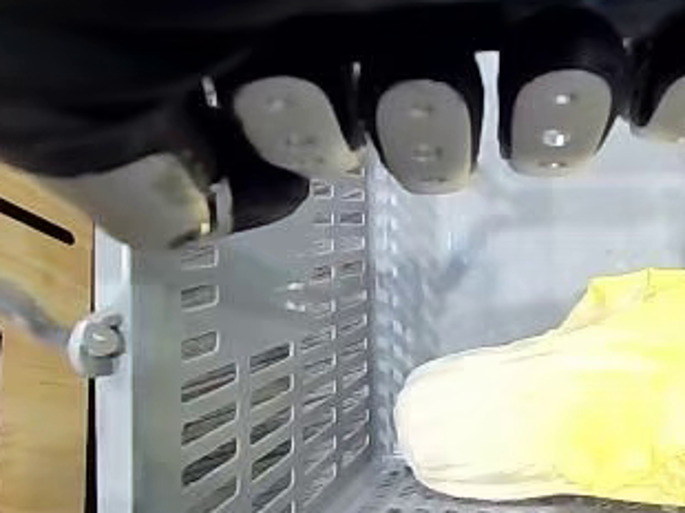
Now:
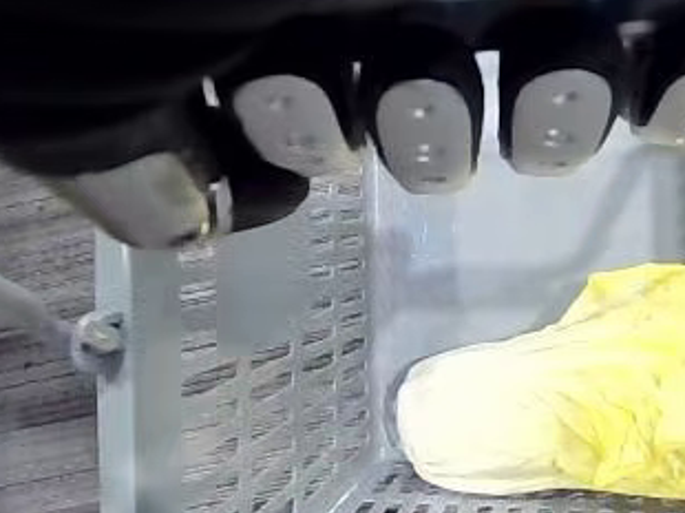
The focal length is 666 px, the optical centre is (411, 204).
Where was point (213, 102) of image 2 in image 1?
on the gripper
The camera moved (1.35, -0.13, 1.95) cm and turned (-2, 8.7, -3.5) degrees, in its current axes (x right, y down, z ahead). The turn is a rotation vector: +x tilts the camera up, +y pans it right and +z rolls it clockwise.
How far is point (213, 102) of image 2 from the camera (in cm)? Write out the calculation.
In image 1: it moves with the camera, so can't triangulate
Estimated depth ≈ 9.1 cm
